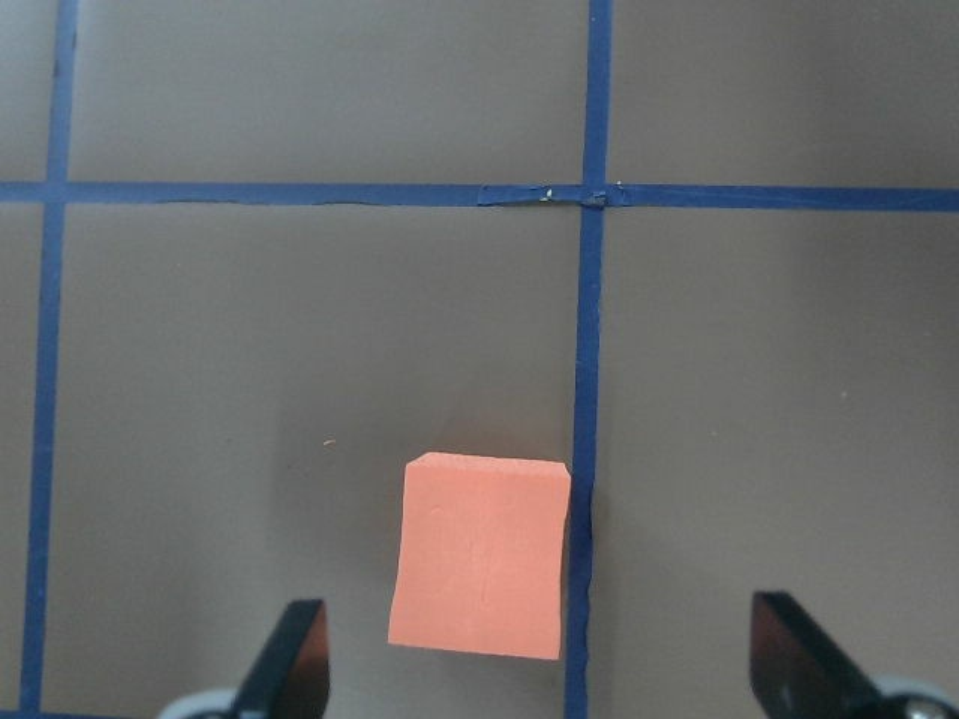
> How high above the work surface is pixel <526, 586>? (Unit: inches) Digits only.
2.3
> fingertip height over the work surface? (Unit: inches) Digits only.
5.4
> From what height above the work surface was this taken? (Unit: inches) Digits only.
11.8
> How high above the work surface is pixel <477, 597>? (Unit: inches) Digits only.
2.3
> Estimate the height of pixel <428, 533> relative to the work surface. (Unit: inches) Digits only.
2.3
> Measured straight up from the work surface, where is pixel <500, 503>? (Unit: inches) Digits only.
2.3
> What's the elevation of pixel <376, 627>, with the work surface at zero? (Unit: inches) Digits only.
0.0
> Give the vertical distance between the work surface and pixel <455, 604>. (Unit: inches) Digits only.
2.3
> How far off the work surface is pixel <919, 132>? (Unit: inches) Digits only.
0.0
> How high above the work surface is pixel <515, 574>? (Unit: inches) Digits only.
2.3
